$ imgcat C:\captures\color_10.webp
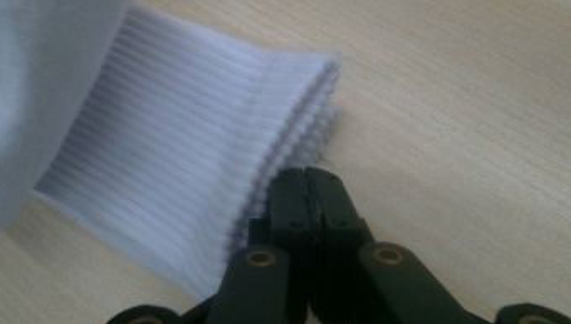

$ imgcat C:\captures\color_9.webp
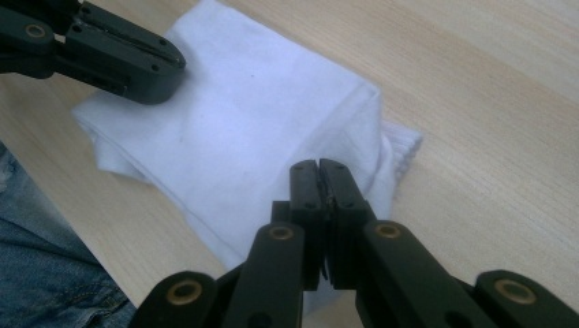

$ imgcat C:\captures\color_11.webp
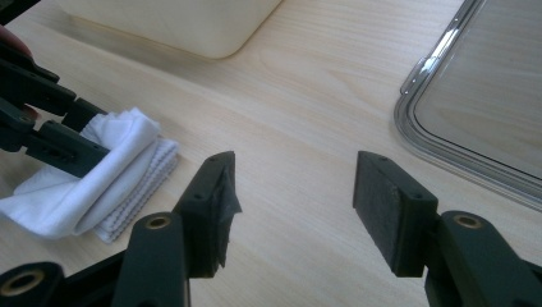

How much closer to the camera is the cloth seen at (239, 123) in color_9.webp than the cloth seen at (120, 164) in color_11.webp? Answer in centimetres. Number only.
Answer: 6.0
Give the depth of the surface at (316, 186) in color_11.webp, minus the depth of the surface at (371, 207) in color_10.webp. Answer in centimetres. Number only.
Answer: 6.8
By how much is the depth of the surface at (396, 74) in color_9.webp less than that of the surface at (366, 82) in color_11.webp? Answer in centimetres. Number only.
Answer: 8.0
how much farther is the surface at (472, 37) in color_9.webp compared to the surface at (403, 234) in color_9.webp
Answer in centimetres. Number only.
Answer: 6.1
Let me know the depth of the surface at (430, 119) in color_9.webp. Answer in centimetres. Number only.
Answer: 12.6
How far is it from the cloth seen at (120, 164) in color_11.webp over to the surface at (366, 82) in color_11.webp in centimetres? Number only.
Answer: 18.3
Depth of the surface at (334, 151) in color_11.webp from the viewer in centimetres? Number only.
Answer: 18.8
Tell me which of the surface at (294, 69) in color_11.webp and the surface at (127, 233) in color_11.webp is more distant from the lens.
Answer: surface at (294, 69) in color_11.webp
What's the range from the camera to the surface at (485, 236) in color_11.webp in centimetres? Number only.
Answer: 6.3
